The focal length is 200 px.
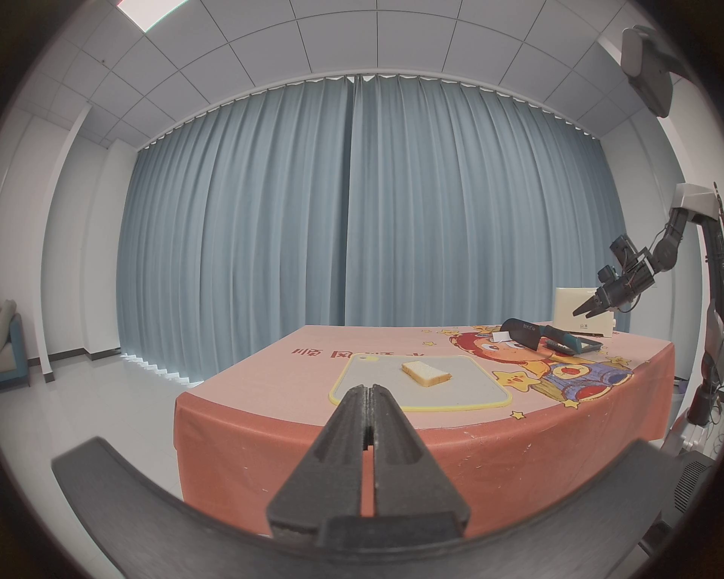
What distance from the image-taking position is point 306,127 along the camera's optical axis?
1.27 metres

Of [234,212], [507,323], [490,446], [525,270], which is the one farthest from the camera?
[234,212]

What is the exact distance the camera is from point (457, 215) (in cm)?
120.6

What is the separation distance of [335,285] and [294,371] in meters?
0.92

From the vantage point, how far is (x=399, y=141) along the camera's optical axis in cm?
124.3

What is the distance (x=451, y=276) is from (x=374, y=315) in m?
0.56

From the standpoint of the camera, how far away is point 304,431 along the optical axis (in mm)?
172

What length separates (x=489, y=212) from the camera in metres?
1.17

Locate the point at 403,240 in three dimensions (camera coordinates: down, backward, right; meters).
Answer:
(-0.315, -1.246, 0.271)

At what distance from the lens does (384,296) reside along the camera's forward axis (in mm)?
1235

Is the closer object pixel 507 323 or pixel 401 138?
pixel 507 323

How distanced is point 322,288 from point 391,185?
839 mm

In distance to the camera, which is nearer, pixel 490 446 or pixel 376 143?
pixel 490 446

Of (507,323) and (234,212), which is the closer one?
(507,323)

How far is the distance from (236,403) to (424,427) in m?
0.23

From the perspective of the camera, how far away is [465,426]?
0.560 feet

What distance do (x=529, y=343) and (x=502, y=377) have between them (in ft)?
0.72

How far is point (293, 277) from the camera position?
1.28m

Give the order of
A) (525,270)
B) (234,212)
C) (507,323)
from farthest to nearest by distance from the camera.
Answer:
(234,212) > (525,270) > (507,323)

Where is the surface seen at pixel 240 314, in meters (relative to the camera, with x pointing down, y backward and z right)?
(0.196, -1.321, -0.909)

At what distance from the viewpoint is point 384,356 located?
40.8 cm

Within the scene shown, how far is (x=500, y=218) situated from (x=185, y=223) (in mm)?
2559

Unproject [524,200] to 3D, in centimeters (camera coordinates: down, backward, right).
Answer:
(-67.9, -115.5, 124.1)
